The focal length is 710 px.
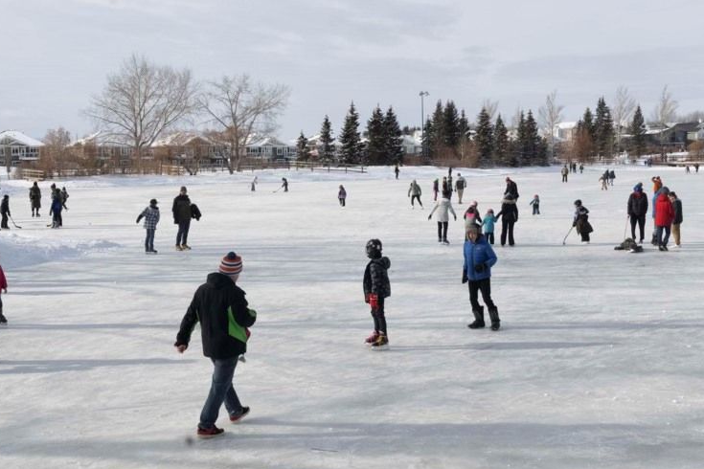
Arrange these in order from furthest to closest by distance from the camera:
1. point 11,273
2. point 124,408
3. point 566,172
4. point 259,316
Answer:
point 566,172 → point 11,273 → point 259,316 → point 124,408

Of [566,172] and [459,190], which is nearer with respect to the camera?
[459,190]

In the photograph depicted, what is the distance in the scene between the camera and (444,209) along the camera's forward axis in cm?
1785

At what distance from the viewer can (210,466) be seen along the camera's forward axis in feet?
15.3

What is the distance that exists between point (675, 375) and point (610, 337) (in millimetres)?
1539

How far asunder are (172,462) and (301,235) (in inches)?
602

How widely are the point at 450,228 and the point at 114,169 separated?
52342mm

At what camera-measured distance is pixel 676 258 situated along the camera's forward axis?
14.6 m

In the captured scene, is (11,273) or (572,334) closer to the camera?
(572,334)

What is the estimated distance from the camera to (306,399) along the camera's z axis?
6.08 metres

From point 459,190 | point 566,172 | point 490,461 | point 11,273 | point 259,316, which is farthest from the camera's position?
point 566,172

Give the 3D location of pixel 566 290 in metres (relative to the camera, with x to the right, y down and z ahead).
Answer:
(3.36, 0.88, 11.31)

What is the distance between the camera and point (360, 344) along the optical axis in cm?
804

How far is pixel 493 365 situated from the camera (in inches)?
280

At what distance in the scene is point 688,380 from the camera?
6.54 m

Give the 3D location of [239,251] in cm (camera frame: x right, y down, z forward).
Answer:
(-266, 40, 1676)

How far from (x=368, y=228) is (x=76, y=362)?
15.1 metres

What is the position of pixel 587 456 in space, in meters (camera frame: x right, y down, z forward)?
(1.57, 1.48, 4.81)

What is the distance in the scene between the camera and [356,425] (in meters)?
5.42

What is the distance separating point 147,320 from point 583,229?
37.9ft

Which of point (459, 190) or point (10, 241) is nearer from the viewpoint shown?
point (10, 241)

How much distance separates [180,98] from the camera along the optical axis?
75.8 meters

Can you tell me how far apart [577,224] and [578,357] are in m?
10.6
